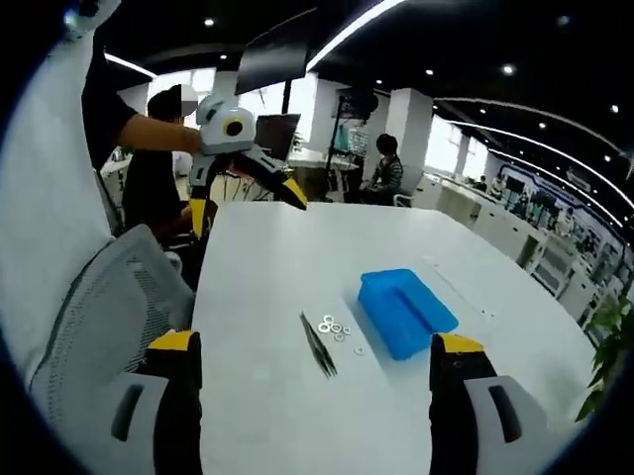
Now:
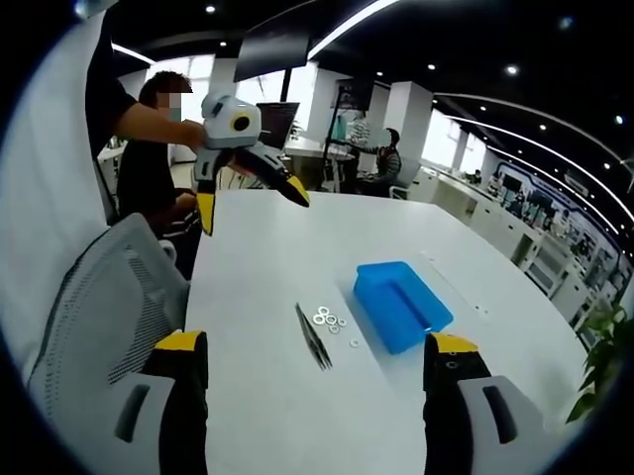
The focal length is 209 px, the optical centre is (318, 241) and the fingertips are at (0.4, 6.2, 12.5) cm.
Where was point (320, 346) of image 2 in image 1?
[325, 354]
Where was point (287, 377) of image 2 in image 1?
[292, 385]
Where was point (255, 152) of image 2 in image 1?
[251, 156]
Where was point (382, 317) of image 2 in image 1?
[387, 324]
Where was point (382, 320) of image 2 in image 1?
[387, 327]
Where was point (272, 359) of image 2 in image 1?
[277, 367]
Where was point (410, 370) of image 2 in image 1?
[415, 375]
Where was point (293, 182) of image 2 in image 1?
[290, 185]
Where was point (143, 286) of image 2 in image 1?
[148, 298]
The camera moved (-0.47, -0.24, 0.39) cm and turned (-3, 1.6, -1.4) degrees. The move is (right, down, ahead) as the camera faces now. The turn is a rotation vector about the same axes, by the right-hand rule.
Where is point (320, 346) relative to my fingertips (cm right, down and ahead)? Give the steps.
Same point in image 1: (325, 354)
Lens distortion: small
With the camera's turn undone = (325, 354) rotated by (3, -1.6, 1.4) degrees = (316, 340)
Parallax in y = 340 - 346 = -6 px, too small to triangulate
Depth by eye ≈ 27.1 cm
Right of the camera ≈ 0.3 cm
Down from the camera ≈ 15.0 cm
Offset = (right, down, depth) - fingertips = (0.3, 15.0, 27.1) - (0.4, 6.2, 12.5) = (-0.1, 8.8, 14.6) cm
Between the fingers? no
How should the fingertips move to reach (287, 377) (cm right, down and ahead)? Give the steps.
Same point in image 1: (292, 385)
Lens distortion: too large to triangulate
Depth by eye ≈ 22.1 cm
Right of the camera ≈ -3.8 cm
Down from the camera ≈ 17.1 cm
Offset = (right, down, depth) - fingertips = (-3.8, 17.1, 22.1) - (0.4, 6.2, 12.5) = (-4.2, 10.9, 9.6) cm
Between the fingers? no
